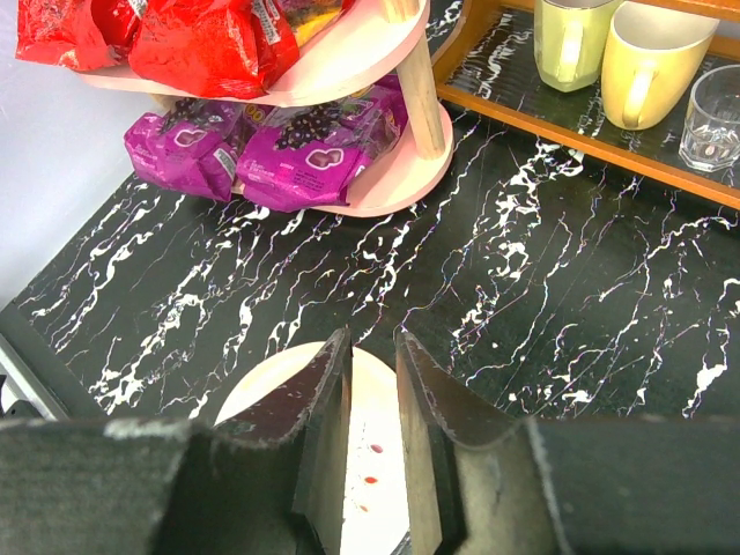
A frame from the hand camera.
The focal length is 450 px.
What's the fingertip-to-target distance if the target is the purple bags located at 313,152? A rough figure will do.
about 351 mm

